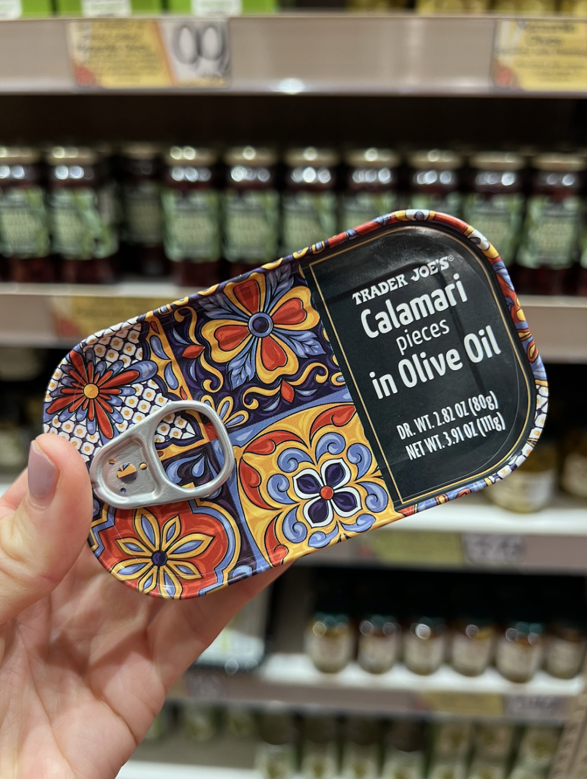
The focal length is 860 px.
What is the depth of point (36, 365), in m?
0.960
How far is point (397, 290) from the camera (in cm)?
59.1
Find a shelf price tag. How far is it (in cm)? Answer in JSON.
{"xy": [150, 53], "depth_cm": 74.3}
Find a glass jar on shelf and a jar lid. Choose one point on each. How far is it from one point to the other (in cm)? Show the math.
Glass jar on shelf: at (191, 216), depth ~ 81.6 cm
Jar lid: at (371, 157), depth ~ 79.0 cm
Offset across the image ~ 17.7 cm
Depth offset = 81.6 - 79.0 = 2.6 cm
Total distance = sqrt(offset across the image**2 + depth offset**2) = sqrt(17.7**2 + 2.6**2) = 17.9 cm
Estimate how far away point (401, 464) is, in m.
0.598
